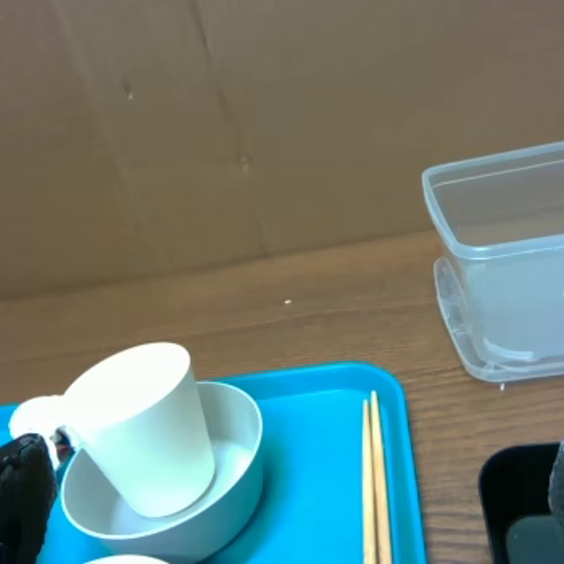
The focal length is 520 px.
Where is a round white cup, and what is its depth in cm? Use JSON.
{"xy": [134, 416], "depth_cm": 27.2}
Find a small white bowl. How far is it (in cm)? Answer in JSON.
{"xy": [184, 537], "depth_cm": 26.8}
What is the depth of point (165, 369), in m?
0.310
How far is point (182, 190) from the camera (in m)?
0.629
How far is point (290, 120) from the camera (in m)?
0.576
